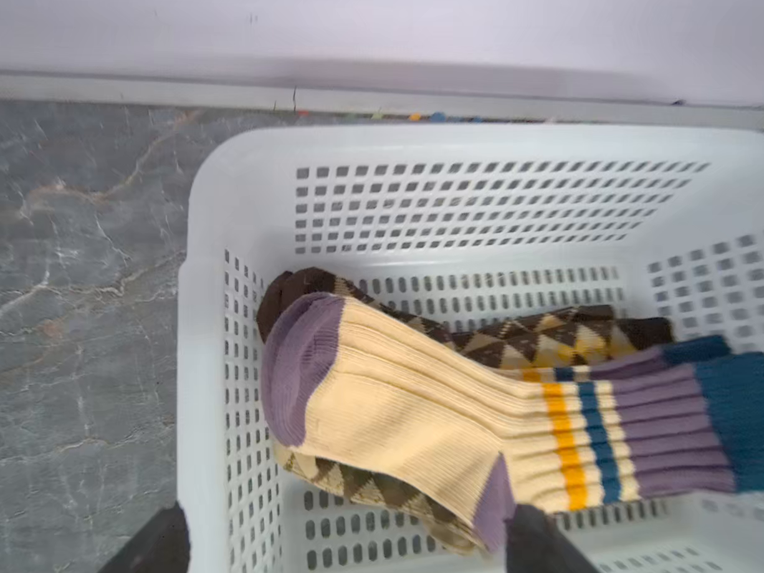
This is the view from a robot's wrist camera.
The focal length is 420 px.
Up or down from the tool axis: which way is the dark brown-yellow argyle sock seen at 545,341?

down

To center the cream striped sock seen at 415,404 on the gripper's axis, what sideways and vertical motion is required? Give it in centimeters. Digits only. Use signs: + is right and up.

(4.3, -6.7)

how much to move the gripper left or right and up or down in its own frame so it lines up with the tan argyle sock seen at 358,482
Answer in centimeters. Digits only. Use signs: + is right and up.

(1.2, -12.3)

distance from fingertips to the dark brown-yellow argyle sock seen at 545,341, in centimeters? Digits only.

24.4

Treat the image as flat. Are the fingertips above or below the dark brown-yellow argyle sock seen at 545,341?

below

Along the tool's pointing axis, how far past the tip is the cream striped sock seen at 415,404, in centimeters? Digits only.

11.9

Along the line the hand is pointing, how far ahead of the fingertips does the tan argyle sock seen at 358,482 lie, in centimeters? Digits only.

11.8

